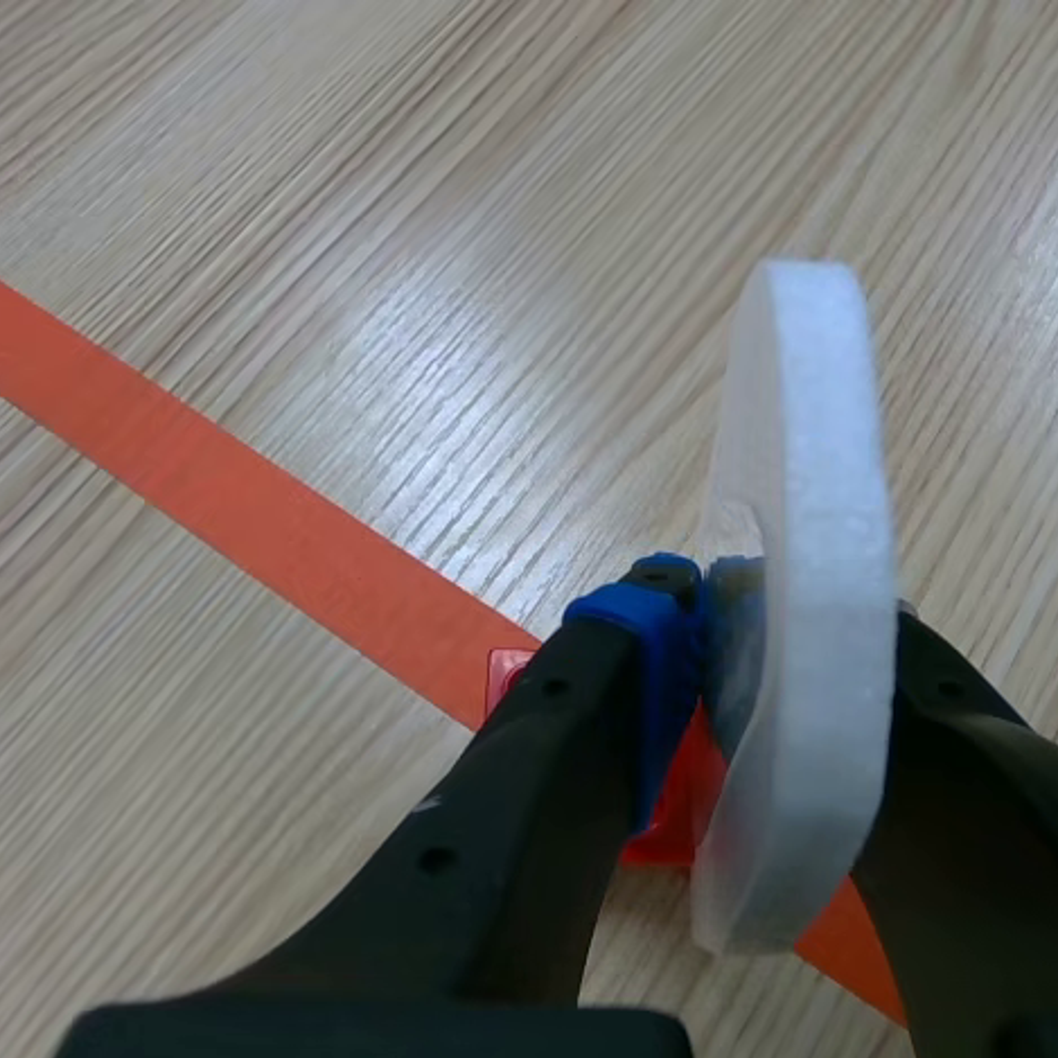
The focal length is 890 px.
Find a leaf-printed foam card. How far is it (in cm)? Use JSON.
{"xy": [806, 519], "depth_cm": 9.4}
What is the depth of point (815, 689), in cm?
9.2
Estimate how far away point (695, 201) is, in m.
0.189
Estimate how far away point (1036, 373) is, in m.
0.175
